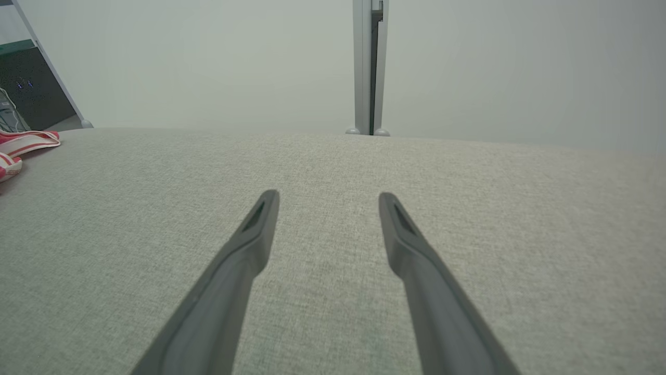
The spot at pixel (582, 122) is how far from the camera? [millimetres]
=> Maybe 477 millimetres.
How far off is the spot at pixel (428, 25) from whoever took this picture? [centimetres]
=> About 46.0 centimetres.
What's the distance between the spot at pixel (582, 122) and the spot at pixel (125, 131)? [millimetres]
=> The distance is about 845 millimetres.
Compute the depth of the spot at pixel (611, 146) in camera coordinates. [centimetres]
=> The depth is 48.5 centimetres.
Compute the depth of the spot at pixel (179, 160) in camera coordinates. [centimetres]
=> Depth: 29.0 centimetres.
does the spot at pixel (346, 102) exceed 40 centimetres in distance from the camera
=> Yes
